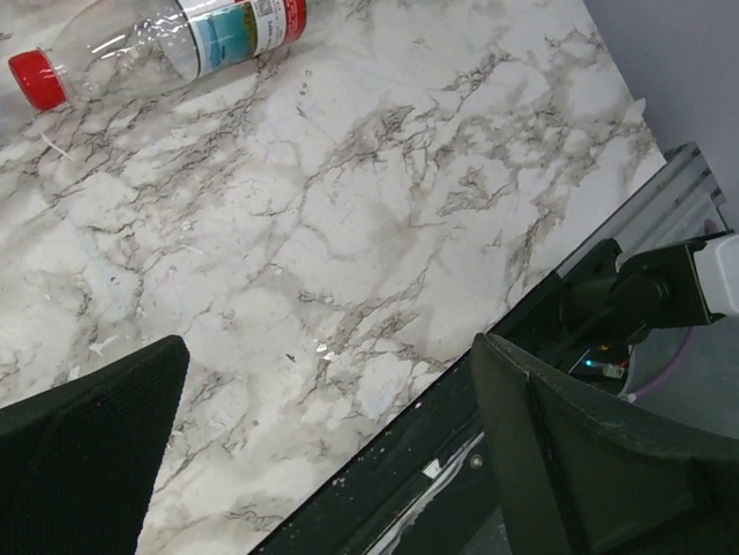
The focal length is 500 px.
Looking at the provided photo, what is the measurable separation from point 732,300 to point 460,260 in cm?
20.4

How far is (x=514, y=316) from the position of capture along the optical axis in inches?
18.89

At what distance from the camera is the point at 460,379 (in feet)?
1.453

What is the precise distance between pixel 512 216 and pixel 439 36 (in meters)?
0.186

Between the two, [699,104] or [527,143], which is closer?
[527,143]

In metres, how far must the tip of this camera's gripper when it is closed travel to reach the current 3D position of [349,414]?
0.258

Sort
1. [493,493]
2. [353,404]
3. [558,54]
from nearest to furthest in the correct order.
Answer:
[353,404], [493,493], [558,54]

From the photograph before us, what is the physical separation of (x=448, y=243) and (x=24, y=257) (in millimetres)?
325

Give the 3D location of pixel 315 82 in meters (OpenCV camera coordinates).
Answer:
(-0.045, -0.161, 0.414)

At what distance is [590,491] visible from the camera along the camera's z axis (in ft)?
0.268

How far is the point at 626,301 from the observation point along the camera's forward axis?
0.416 m

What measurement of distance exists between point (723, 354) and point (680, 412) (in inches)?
4.40

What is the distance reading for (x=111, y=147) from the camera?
13.24 inches

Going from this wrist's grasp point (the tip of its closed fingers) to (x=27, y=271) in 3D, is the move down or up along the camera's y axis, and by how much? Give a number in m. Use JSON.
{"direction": "up", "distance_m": 0.024}

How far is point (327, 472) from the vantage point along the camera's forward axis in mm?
377

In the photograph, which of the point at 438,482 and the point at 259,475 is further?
the point at 438,482

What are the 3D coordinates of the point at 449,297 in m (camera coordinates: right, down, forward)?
(0.071, 0.018, 0.449)

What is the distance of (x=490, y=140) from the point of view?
49.4 centimetres

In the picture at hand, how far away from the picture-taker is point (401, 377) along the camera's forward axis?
0.416m

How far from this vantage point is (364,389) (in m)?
0.400

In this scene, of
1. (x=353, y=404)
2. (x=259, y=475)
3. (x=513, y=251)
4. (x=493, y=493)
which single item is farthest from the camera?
(x=513, y=251)

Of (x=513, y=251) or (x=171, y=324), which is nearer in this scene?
(x=171, y=324)

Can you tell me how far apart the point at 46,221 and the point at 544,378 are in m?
0.326

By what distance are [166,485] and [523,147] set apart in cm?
43.9

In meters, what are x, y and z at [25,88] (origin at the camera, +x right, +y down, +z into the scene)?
(-0.200, -0.110, 0.283)

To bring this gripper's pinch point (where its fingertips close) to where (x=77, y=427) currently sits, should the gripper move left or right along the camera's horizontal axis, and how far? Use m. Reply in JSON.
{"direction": "left", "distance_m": 0.040}

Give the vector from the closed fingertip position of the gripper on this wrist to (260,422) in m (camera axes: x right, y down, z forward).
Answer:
(-0.067, 0.085, 0.211)
